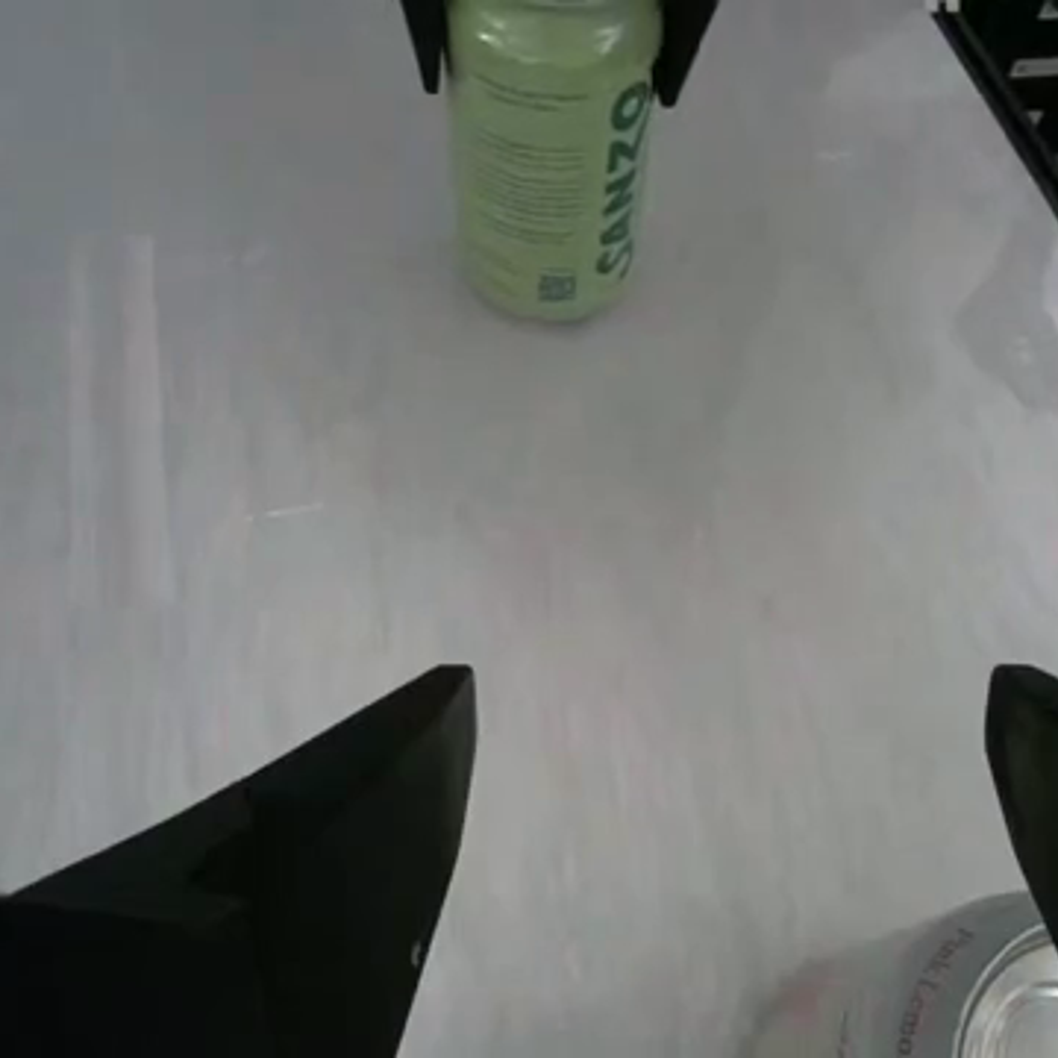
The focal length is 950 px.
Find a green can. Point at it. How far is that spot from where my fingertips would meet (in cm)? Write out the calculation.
Where the fingertips would meet: at (726, 705), depth ≈ 11.0 cm
Green can: at (553, 57), depth ≈ 26.1 cm
Forward = object depth - fingertip depth = 26.1 - 11.0 = 15.1 cm
Right of the fingertips ≈ -3.3 cm
Down from the fingertips ≈ -15.2 cm
Distance = sqrt(forward^2 + right^2 + down^2) = sqrt(15.1^2 + (-3.3)^2 + (-15.2)^2) = 21.7 cm
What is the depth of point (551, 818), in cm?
27.0
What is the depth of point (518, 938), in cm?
25.4
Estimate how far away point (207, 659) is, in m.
0.28
